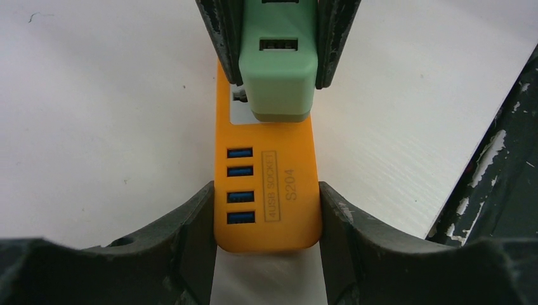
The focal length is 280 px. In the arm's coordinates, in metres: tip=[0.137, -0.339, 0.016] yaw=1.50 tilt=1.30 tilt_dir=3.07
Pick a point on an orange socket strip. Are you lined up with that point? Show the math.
Orange socket strip: pixel (268, 208)
Spot straight below the gripper: (269, 187)
Error right in the image ≈ -0.001 m
Error up in the image ≈ -0.016 m
Image right, in the arm's axes = (cos(yaw), sin(yaw)) = (cos(1.50), sin(1.50)) = (0.071, 0.997)
Image up, in the arm's axes = (-sin(yaw), cos(yaw)) = (-0.997, 0.071)
Move = error right × image right + error up × image up = -0.001 × (0.071, 0.997) + (-0.016) × (-0.997, 0.071) = (0.016, -0.002) m
Goal = tip + move = (0.137, -0.339) + (0.016, -0.002) = (0.153, -0.341) m
Length of the move = √(0.016² + (-0.002)²) = 0.016 m
Lined up (within 0.02 m)? 0.016 < 0.02, so yes
